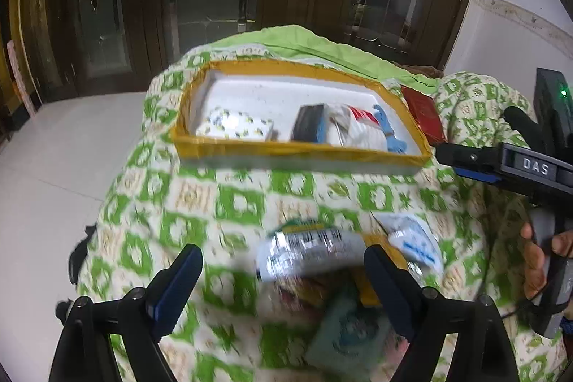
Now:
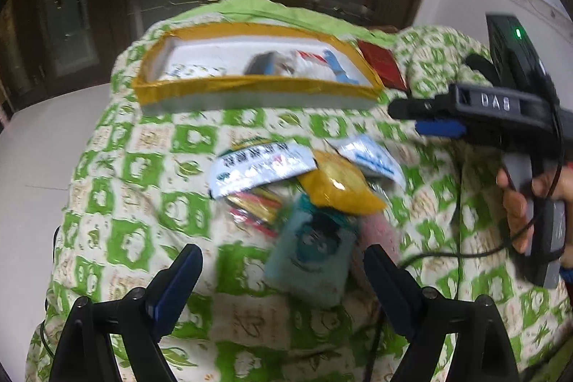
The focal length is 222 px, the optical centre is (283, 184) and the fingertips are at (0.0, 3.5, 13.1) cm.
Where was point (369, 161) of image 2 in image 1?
[414, 249]
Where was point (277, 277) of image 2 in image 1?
[319, 359]
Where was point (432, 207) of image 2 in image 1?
[460, 283]
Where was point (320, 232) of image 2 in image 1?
[361, 320]
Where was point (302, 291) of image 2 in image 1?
[337, 370]
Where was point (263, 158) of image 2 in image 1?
[316, 247]
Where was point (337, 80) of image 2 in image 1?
[387, 147]
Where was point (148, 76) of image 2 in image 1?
[187, 120]
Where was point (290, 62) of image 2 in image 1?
[341, 118]
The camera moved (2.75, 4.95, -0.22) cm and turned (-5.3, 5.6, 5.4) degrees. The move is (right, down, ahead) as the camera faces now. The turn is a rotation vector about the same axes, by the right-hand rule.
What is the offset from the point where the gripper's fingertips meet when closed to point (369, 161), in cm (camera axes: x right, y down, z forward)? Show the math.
Same point in image 1: (414, 249)
Lens distortion: too large to triangulate
Depth by eye ≈ 17.3 cm
Right of the camera ≈ 7.1 cm
Down from the camera ≈ -1.9 cm
From the fingertips = (right, down, depth) − fingertips = (7.1, -1.9, 17.3) − (0.0, 3.5, 13.1) = (7.1, -5.4, 4.2) cm
Is that point where the fingertips would close? no
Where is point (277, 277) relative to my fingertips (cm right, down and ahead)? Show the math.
Same point in image 1: (319, 359)
Lens distortion: too large to triangulate
Depth by eye ≈ 13.3 cm
Right of the camera ≈ -0.4 cm
Down from the camera ≈ 5.9 cm
From the fingertips = (right, down, depth) − fingertips = (-0.4, 5.9, 13.3) − (0.0, 3.5, 13.1) = (-0.4, 2.4, 0.2) cm
Is that point where the fingertips would close? no
